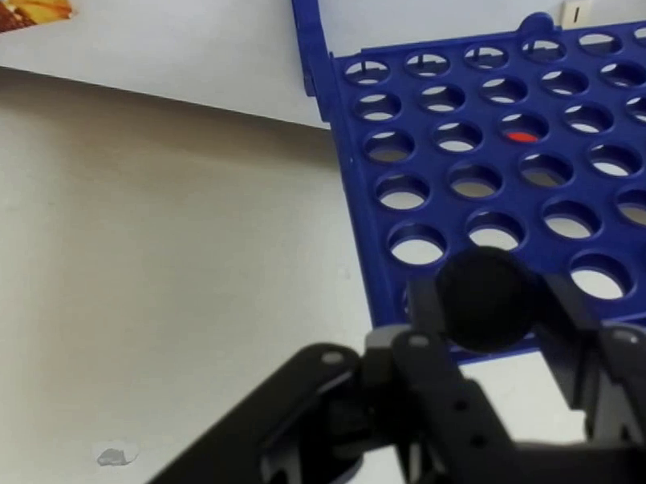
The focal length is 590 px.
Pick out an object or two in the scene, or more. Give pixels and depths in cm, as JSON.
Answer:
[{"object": "black chip", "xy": [482, 300], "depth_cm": 16.4}]

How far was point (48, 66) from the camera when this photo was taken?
1.237ft

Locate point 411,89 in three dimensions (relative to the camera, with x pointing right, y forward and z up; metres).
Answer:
(0.046, 0.301, 0.079)

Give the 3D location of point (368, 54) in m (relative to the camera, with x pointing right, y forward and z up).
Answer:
(0.025, 0.314, 0.100)

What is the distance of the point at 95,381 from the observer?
324mm

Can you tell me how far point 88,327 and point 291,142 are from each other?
0.686 feet

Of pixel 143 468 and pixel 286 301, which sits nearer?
pixel 143 468

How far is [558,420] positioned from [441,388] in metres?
0.349

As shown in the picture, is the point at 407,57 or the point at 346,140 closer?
the point at 346,140

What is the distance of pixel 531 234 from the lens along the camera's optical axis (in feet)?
0.785

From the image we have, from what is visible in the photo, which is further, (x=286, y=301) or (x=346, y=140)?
(x=286, y=301)

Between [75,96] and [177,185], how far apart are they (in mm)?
100

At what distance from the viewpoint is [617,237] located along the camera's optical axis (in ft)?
0.765

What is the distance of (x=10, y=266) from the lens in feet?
1.143

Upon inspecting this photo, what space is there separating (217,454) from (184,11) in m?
0.318

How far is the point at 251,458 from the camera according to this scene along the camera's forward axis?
0.093 meters

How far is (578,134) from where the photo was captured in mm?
272

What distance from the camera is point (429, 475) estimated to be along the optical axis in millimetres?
88
